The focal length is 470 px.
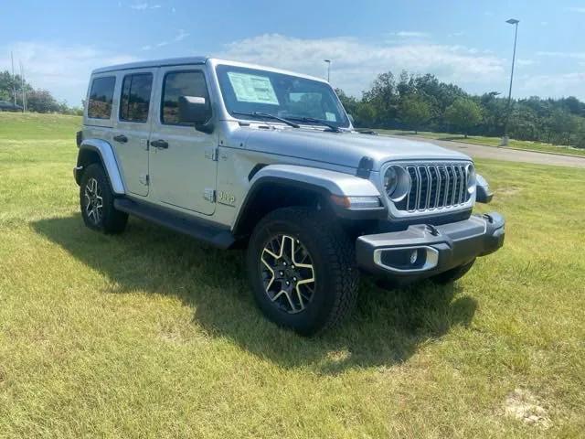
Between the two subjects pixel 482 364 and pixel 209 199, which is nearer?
pixel 482 364

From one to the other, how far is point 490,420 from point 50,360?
7.98ft

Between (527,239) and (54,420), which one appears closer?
(54,420)

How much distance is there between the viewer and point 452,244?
2941mm

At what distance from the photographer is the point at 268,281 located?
3385 mm

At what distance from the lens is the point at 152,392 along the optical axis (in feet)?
8.12

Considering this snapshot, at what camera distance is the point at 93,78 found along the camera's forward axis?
5723 mm

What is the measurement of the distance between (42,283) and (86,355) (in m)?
1.37

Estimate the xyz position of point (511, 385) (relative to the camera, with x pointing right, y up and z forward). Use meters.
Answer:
(1.25, -0.95, 2.71)

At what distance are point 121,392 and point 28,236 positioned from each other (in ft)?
11.9

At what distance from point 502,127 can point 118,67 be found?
5553 centimetres

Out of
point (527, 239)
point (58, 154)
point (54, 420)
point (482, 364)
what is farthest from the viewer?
point (58, 154)

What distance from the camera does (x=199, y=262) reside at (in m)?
4.57

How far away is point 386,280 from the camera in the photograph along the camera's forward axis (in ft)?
9.81

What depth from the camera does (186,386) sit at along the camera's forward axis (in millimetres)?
2551

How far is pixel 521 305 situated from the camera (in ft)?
12.3

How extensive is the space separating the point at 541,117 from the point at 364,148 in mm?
65147

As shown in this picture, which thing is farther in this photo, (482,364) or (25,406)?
(482,364)

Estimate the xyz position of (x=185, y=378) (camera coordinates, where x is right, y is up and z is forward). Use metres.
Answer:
(-0.60, -0.88, 2.62)

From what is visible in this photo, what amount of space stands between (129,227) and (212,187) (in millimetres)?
2456

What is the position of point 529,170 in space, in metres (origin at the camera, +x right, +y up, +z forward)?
(6.98, 1.44, 13.90)

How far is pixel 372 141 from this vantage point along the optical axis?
135 inches

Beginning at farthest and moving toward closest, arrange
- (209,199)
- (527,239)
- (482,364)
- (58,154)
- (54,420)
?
(58,154) > (527,239) > (209,199) > (482,364) > (54,420)
